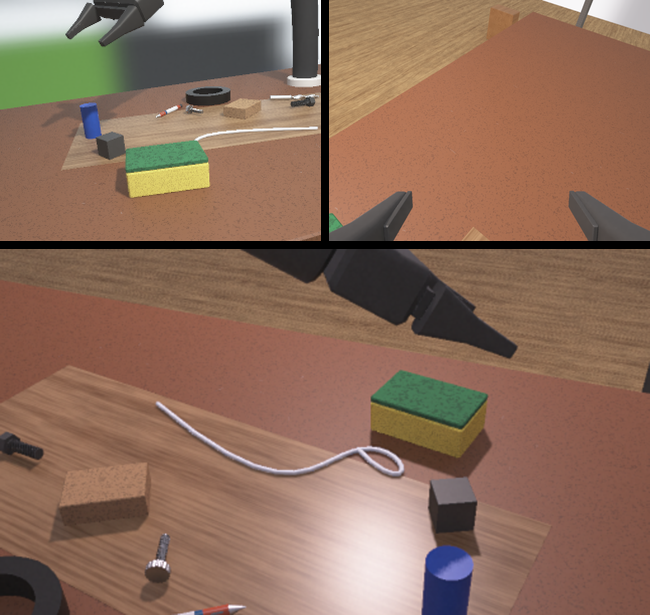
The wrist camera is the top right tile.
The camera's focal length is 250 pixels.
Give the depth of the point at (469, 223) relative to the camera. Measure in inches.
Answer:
12.0 inches
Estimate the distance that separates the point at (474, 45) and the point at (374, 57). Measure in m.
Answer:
0.970 meters
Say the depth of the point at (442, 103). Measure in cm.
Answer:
46.2 centimeters
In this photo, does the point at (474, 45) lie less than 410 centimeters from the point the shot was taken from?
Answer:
yes
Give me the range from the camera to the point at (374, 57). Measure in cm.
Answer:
216.6 centimeters
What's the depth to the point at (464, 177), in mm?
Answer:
351 millimeters
